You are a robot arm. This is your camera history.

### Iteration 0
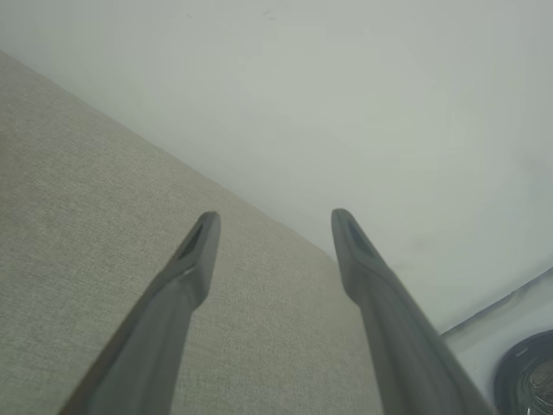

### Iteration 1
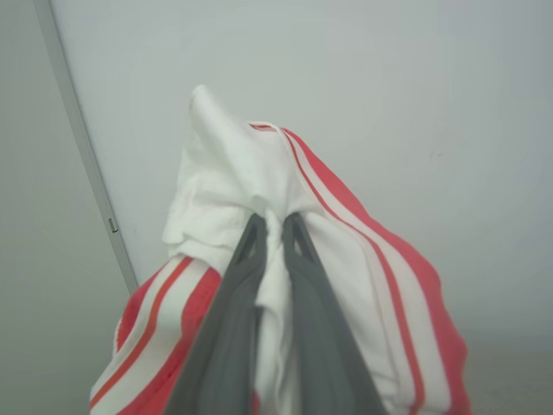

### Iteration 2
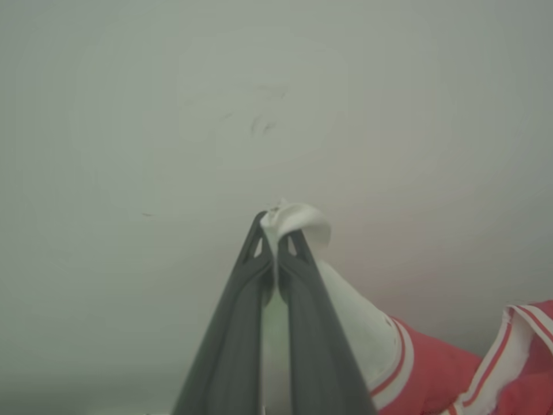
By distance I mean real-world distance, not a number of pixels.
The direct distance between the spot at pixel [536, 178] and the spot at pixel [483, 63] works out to 5.9 inches.
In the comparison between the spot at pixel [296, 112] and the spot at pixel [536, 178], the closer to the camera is the spot at pixel [296, 112].
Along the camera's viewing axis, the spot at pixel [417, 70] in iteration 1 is 16.3 inches out.
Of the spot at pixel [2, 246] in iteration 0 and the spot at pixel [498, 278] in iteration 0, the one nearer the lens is the spot at pixel [2, 246] in iteration 0.
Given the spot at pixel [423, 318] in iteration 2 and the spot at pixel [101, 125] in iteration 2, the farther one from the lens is the spot at pixel [423, 318] in iteration 2.
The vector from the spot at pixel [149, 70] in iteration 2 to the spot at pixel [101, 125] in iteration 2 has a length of 2.6 inches.
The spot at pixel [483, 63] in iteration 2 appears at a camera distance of 9.6 inches.
